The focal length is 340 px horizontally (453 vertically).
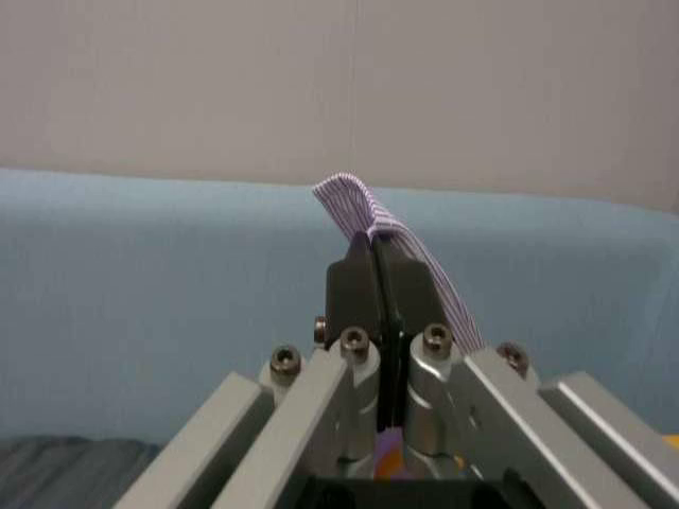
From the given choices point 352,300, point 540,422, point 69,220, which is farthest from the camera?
point 69,220

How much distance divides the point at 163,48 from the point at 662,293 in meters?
0.907

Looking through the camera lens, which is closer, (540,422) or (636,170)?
(540,422)

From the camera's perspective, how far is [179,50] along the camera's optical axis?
21.32 inches

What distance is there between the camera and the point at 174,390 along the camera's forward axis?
0.639m

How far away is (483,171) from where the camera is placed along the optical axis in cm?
63.8

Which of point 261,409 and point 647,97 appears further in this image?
point 647,97

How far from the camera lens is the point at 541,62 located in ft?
1.888

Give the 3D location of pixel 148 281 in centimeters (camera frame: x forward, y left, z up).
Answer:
(57.9, 31.7, -3.0)

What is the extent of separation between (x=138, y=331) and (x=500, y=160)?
69.2 cm

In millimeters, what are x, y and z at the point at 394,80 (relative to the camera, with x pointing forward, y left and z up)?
(578, -98, 225)

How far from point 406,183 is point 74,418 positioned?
708 millimetres

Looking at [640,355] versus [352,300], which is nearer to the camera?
[352,300]

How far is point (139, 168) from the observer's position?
604mm

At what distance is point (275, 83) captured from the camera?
0.568 m

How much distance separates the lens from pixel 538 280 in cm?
61.1

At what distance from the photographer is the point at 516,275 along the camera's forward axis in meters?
0.606

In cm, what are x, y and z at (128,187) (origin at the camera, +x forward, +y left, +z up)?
(56.8, 34.4, 8.8)

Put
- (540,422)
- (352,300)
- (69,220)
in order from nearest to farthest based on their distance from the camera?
(540,422) < (352,300) < (69,220)

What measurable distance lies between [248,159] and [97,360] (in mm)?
383

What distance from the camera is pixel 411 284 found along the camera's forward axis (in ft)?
0.379

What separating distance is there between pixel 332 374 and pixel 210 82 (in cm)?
57.5

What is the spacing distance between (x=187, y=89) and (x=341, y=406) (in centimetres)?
58.9
